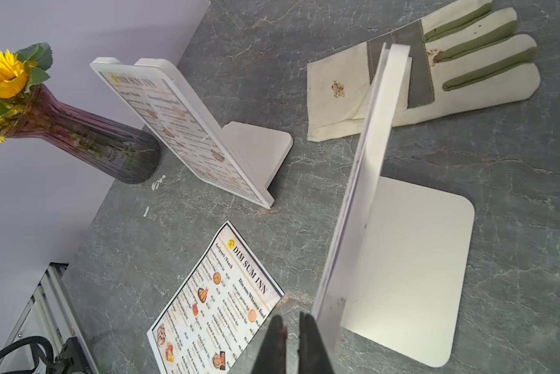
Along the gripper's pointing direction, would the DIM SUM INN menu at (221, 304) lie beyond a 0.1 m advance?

yes

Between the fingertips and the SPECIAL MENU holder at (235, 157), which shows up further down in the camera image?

the fingertips

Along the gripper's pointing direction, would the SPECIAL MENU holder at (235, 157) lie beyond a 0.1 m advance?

yes

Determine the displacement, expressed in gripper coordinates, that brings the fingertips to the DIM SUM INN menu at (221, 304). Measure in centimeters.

left 9.3 cm / down 22.8 cm / forward 20.1 cm

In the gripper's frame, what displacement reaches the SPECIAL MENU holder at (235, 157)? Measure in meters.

left 0.061 m / down 0.034 m / forward 0.220 m

